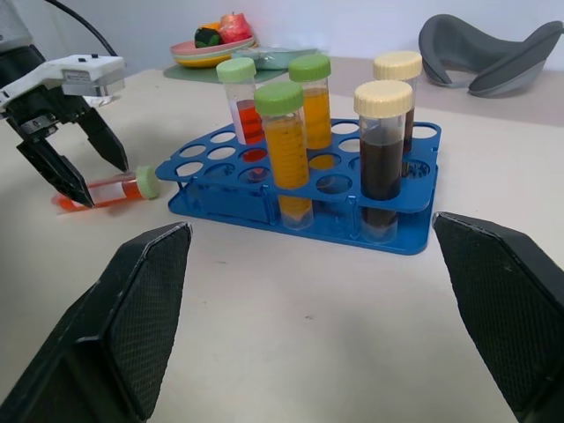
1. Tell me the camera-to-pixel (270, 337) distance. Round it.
Approximately 22 cm.
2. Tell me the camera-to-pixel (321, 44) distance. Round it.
Approximately 70 cm.
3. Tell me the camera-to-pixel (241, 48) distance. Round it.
Approximately 79 cm.
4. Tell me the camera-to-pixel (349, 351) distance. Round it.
Approximately 20 cm.
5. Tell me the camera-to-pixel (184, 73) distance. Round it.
Approximately 81 cm.
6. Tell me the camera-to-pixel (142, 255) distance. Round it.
Approximately 7 cm.
